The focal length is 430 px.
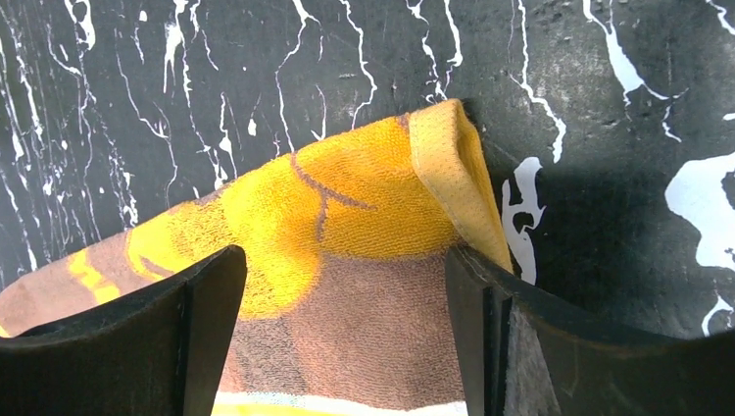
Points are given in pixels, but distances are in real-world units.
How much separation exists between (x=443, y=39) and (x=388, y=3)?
0.080 ft

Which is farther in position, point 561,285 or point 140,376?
point 561,285

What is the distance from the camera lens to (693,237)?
115 mm

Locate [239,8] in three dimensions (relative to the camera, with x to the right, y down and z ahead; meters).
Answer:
(-0.055, -0.086, 0.181)

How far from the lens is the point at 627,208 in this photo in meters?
0.122

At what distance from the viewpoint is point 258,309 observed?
211mm

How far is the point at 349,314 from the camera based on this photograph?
181mm

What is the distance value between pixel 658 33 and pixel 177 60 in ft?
0.654

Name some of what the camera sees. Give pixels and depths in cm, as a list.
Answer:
- towel (344,220): 16.4 cm

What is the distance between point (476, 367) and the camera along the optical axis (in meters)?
0.112

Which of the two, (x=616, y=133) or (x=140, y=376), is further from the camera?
(x=616, y=133)

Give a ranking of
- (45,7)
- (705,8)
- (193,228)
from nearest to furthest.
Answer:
(705,8) → (193,228) → (45,7)

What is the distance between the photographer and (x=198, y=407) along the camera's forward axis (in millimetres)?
105

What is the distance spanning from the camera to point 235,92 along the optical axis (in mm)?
194

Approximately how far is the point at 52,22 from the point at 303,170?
224 mm

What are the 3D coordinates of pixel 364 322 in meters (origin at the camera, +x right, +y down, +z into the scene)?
(-0.001, 0.048, 0.178)

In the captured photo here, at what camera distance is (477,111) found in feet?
0.452

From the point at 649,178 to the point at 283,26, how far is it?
0.461 feet
